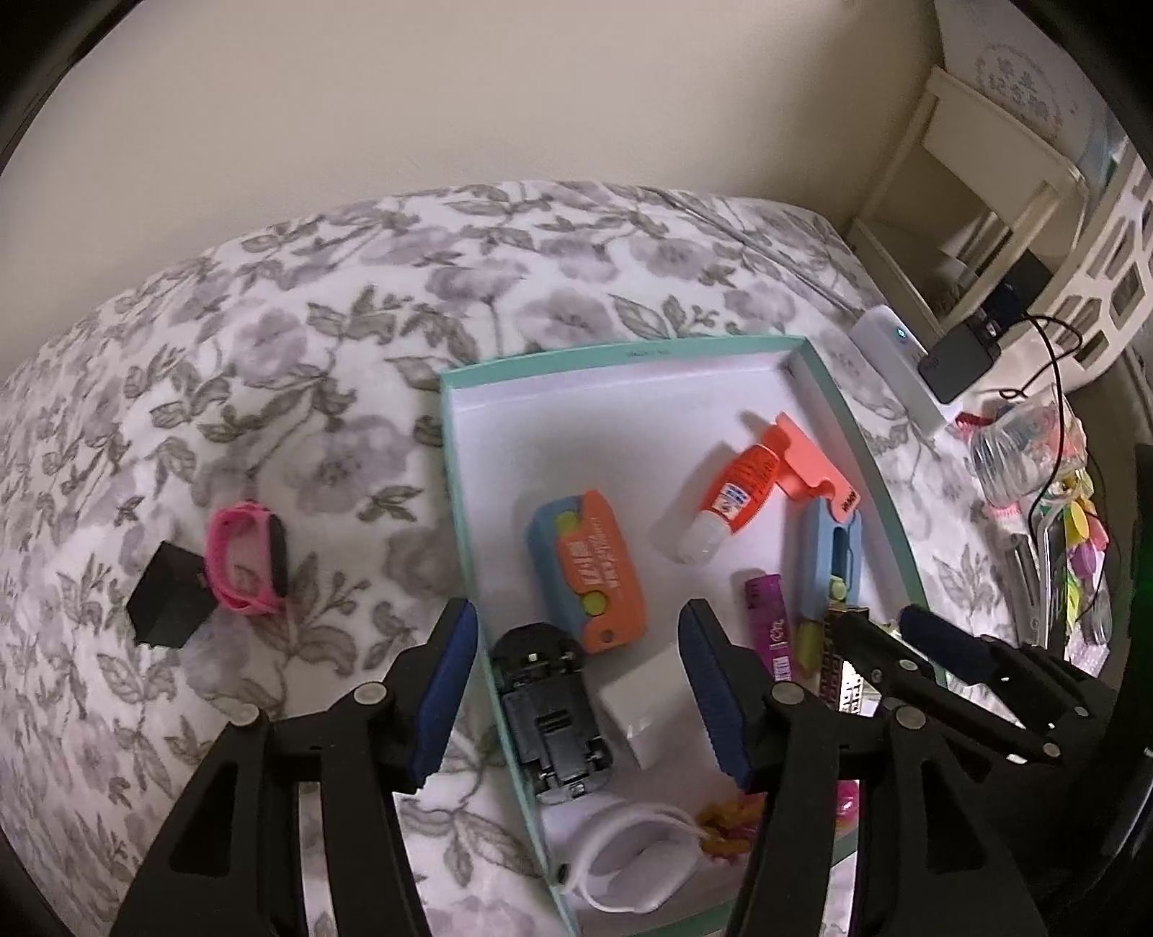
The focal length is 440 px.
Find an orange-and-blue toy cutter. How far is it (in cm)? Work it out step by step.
Location: (588, 569)
Endpoints: (559, 499), (611, 649)
Size in the image = √((611 − 559)² + (649 − 499)²) = 159 px
True size ≈ 6.9 cm
Depth = focal length × true size / size in the image = 440 × 6.9 / 159 = 19.1 cm
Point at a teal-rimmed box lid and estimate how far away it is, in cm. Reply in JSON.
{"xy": [648, 352], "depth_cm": 23.8}
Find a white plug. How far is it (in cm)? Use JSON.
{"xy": [644, 703], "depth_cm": 15.9}
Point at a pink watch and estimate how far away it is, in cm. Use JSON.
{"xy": [248, 566], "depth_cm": 18.9}
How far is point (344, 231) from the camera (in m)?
0.299
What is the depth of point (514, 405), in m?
0.238
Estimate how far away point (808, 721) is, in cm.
6.5
